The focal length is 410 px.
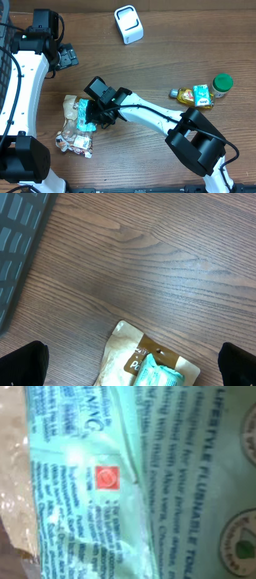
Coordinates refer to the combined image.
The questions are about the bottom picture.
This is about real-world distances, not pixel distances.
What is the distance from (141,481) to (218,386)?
2.4 cm

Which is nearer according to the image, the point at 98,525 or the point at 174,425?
the point at 174,425

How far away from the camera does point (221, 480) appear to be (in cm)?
6.8

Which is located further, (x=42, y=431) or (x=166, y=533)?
(x=42, y=431)

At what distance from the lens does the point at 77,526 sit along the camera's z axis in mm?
97

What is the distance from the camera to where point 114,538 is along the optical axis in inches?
3.65

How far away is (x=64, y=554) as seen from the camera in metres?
0.101

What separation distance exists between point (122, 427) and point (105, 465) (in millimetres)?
11

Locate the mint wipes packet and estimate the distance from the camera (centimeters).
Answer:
(170, 461), 7.2 centimeters

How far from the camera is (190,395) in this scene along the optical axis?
6.8 centimetres

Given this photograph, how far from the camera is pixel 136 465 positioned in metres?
0.080

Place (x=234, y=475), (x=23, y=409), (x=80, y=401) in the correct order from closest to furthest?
(x=234, y=475) → (x=80, y=401) → (x=23, y=409)

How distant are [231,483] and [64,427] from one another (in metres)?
0.041

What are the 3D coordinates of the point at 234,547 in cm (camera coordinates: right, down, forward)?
(1.9, 1.1, 6.9)

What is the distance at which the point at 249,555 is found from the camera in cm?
7.0

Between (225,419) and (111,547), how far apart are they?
0.138 ft

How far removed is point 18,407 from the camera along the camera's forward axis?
5.01 inches

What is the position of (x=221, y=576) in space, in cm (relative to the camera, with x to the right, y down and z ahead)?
(1.7, 1.7, 7.1)
